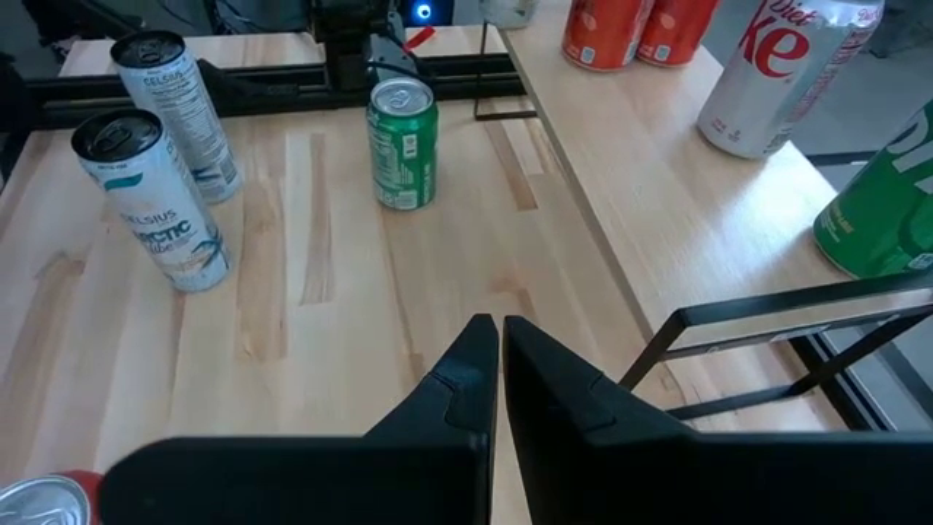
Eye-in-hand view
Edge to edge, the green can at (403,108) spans 58 mm.
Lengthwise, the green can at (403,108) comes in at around 125 mm.
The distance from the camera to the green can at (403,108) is 408 mm.
